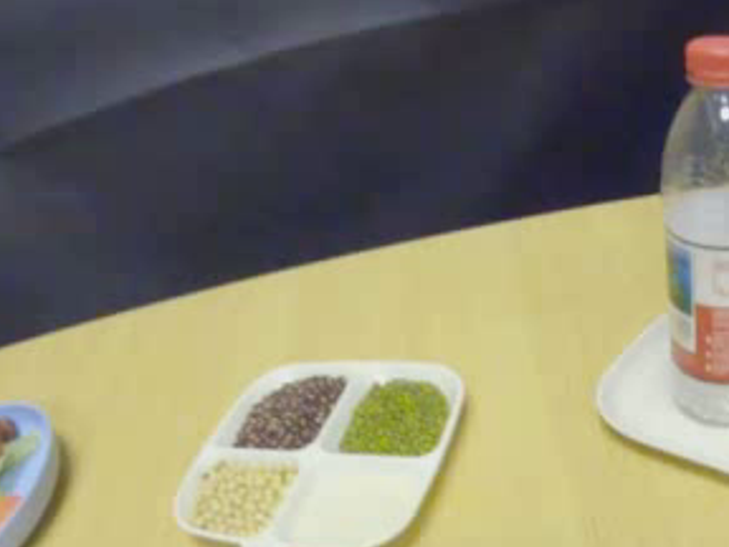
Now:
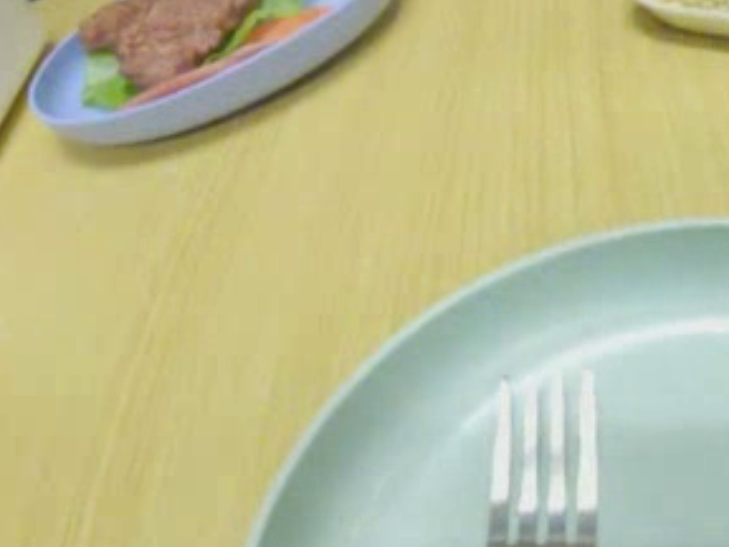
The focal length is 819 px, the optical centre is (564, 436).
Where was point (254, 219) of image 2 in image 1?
out of view
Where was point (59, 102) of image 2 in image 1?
out of view
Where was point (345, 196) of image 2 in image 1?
out of view
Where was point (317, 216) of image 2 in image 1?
out of view
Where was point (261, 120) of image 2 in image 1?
out of view
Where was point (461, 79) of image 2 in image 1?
out of view
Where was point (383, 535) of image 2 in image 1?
out of view
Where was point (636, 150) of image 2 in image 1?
out of view
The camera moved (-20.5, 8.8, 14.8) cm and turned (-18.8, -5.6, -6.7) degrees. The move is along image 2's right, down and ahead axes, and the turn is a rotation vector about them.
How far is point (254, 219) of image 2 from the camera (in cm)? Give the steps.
In image 1: out of view, so can't triangulate
Estimated depth ≈ 25.9 cm
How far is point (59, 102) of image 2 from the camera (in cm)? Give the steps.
In image 1: out of view, so can't triangulate
Estimated depth ≈ 30.6 cm
